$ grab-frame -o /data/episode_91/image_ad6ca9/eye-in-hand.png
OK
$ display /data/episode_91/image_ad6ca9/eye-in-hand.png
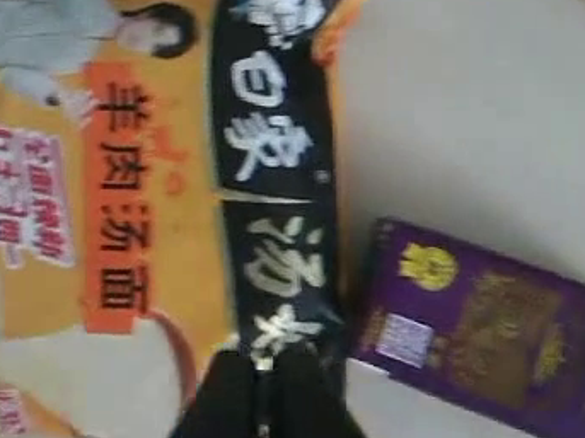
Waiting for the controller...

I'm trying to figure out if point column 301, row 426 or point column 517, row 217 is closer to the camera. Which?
point column 301, row 426

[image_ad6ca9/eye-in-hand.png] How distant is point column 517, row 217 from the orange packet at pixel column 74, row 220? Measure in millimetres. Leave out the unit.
152

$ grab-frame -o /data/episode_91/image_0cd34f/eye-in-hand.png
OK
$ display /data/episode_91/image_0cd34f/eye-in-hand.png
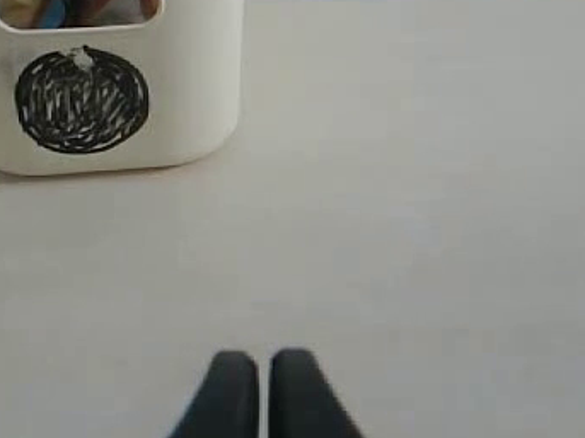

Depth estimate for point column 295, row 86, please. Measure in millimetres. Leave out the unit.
553

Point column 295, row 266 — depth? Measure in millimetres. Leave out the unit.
408

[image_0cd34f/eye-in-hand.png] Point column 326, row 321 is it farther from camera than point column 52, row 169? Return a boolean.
False

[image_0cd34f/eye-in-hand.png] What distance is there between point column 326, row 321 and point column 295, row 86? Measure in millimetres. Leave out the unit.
220

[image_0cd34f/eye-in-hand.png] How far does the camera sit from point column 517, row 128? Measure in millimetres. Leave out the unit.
512

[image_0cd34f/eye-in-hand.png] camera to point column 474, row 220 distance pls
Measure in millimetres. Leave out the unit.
438

